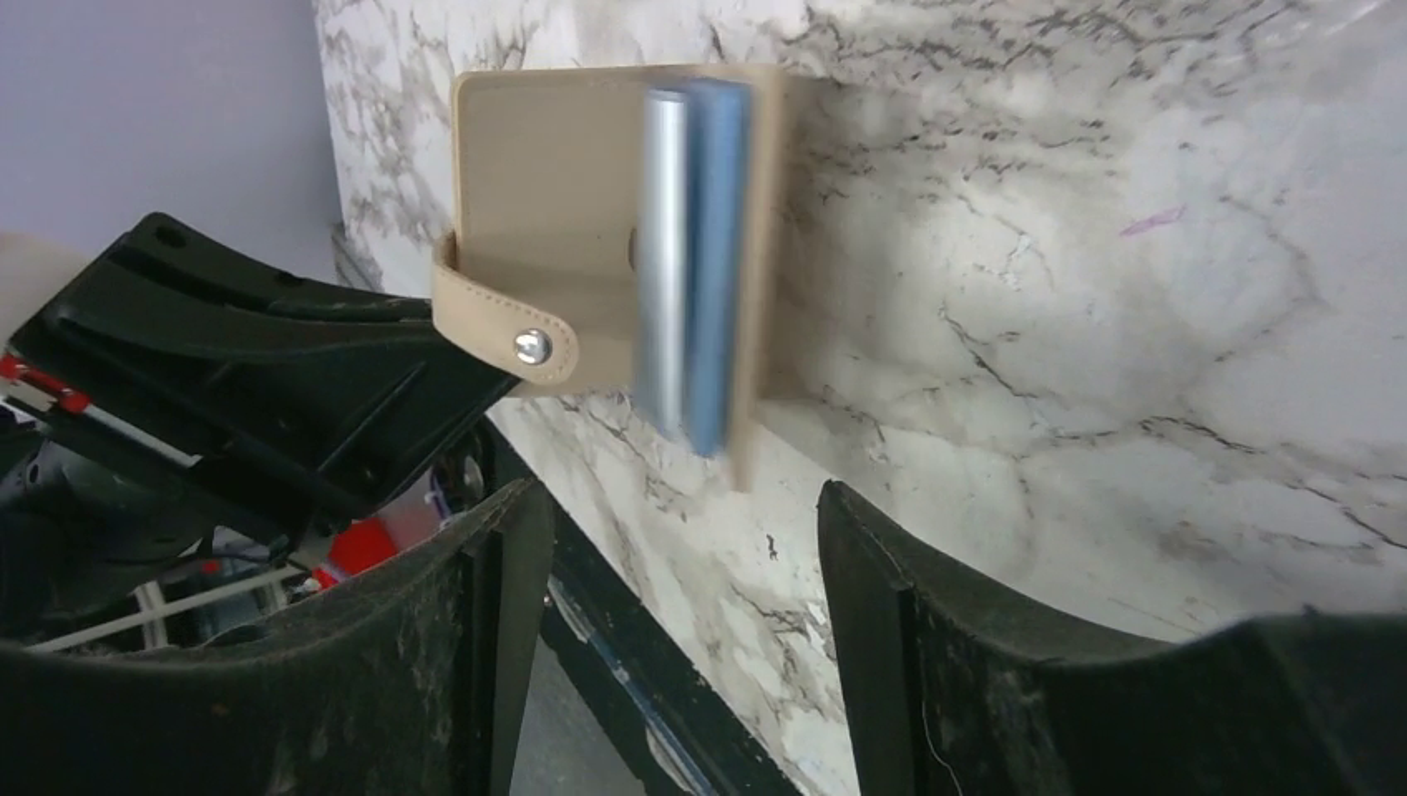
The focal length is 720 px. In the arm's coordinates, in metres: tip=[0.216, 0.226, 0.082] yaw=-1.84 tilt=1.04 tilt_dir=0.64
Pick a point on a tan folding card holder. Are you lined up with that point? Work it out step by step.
Tan folding card holder: at (535, 274)
Going straight down, the gripper lands at: (901, 423)
Offset right in the picture ≈ -0.076 m
Offset up in the picture ≈ 0.036 m
Picture right, in the arm's axes = (cos(yaw), sin(yaw)) = (cos(-1.84), sin(-1.84)) = (-0.266, -0.964)
Picture up, in the arm's axes = (-sin(yaw), cos(yaw)) = (0.964, -0.266)
Move = offset right · picture right + offset up · picture up = -0.076 · (-0.266, -0.964) + 0.036 · (0.964, -0.266) = (0.055, 0.064) m
Goal = tip + move = (0.216, 0.226) + (0.055, 0.064) = (0.271, 0.290) m
Length of the move = √(0.055² + 0.064²) = 0.084 m
Lined up (within 0.02 m)? 0.084 ≥ 0.02, so no
